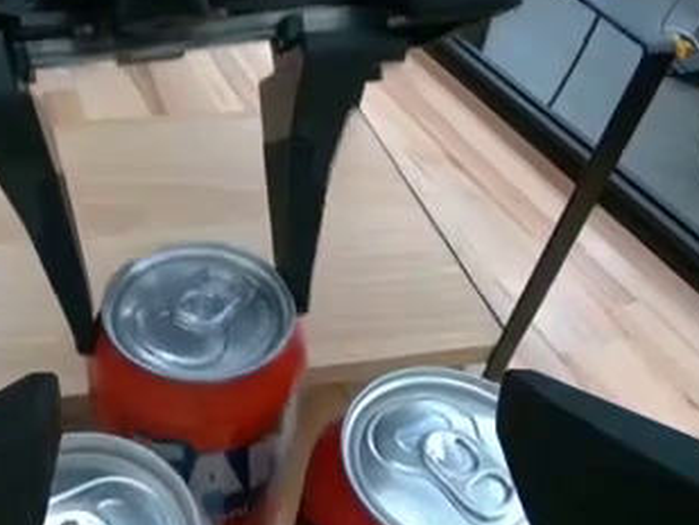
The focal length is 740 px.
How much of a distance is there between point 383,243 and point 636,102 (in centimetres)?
14.0

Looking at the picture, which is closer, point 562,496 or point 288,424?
point 562,496

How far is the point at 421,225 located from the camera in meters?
0.376

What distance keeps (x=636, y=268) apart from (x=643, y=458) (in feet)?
1.295

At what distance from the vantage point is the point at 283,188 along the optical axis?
205mm

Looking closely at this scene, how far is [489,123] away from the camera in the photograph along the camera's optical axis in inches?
21.95

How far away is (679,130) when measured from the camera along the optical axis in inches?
92.86

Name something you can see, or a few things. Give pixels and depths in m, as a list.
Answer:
- red aluminium can (195, 385): 0.184 m

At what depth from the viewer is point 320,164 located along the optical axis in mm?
205

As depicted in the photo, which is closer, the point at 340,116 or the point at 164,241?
the point at 340,116

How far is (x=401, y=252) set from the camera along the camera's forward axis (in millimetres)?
357

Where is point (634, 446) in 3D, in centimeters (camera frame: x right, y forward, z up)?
(3.0, 8.4, -2.0)

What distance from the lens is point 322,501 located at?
17.6 centimetres

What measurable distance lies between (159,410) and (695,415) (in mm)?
283

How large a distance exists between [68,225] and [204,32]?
0.206 feet

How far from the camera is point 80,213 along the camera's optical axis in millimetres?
337

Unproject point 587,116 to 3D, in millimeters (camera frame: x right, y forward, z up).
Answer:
(682, 2318, 429)

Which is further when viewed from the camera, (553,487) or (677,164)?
(677,164)
